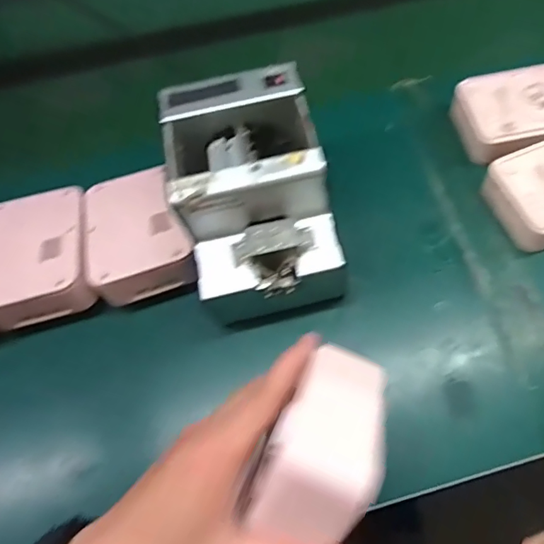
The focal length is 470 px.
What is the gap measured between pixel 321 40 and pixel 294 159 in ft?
1.348

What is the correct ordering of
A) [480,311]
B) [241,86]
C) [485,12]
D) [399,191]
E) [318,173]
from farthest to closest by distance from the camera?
[485,12]
[399,191]
[480,311]
[241,86]
[318,173]

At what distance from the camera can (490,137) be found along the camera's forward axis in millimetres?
469

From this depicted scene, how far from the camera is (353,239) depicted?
0.476 m

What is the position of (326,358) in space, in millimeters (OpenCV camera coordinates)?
(34, 52, 288)

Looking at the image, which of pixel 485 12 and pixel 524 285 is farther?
pixel 485 12

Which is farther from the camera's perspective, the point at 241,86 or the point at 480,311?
the point at 480,311

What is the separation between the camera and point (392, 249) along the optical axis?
1.559 ft

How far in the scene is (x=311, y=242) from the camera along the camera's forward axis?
0.402 meters

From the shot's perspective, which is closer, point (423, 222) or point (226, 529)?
point (226, 529)

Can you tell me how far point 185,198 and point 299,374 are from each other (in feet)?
0.548

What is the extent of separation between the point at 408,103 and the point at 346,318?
28.7 centimetres

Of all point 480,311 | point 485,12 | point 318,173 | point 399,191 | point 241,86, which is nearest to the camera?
point 318,173

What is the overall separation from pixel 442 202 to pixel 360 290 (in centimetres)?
13.8

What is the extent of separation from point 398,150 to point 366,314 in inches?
7.77

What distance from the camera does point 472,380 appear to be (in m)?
0.429

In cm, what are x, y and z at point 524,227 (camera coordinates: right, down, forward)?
(24.9, -4.4, 43.4)

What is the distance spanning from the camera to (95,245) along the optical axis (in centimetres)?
47.0

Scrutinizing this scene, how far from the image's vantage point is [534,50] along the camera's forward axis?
0.722 m

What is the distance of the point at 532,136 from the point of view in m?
0.460

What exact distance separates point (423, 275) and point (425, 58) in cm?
45.4

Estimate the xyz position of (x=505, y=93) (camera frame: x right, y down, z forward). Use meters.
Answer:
(0.262, -0.200, 0.487)

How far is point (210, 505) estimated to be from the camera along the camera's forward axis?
0.255 metres
